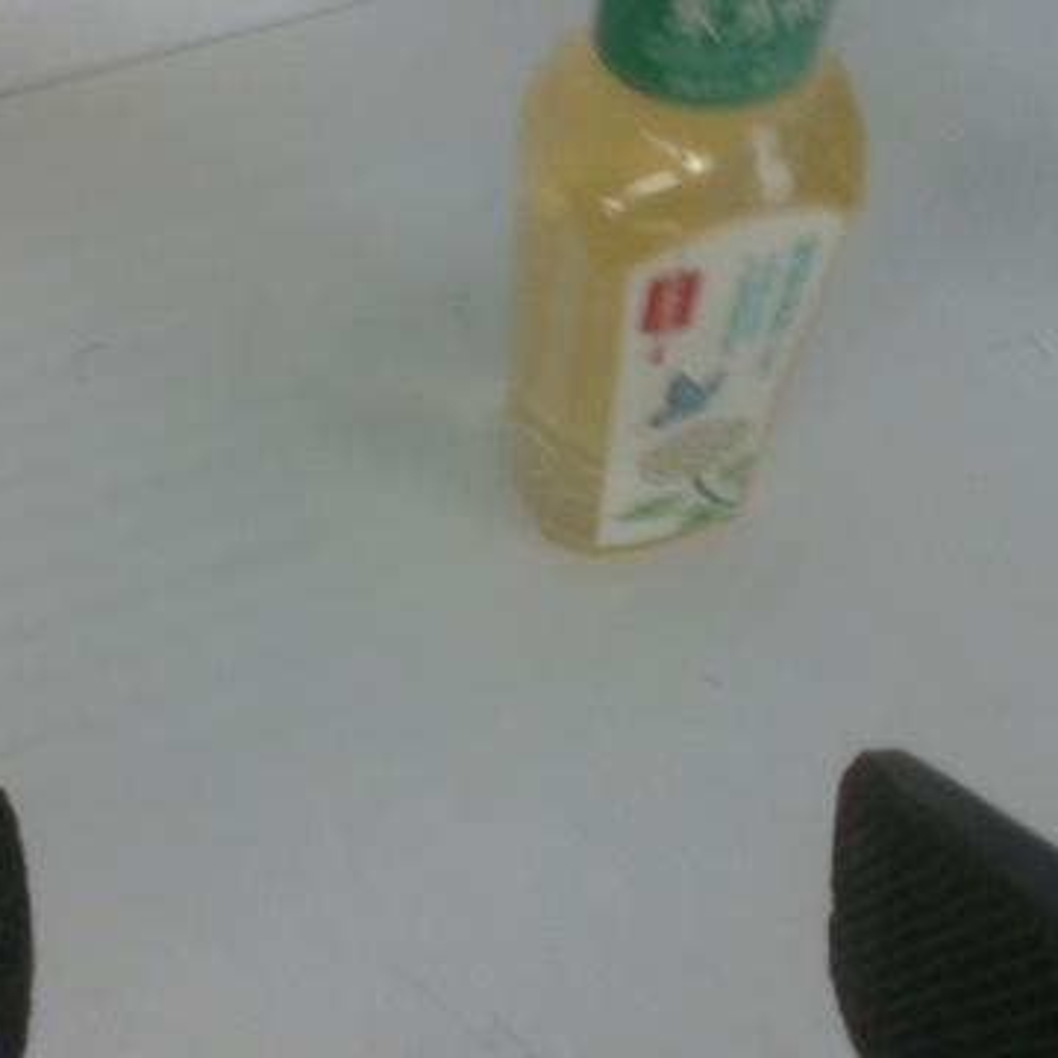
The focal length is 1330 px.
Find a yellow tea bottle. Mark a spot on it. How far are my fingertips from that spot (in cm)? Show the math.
Where the fingertips would meet: pixel (441, 875), depth: about 11.9 cm
Yellow tea bottle: pixel (689, 166), depth: about 22.7 cm
Ahead = object depth - fingertip depth = 22.7 - 11.9 = 10.8 cm
Right of the fingertips: about 4.6 cm
Down from the fingertips: about -9.3 cm
Straight-line distance = sqrt(ahead^2 + right^2 + down^2) = sqrt(10.8^2 + 4.6^2 + (-9.3)^2) = 15.0 cm
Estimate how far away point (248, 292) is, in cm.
41.0
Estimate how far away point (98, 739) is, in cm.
33.5
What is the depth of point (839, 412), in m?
0.374
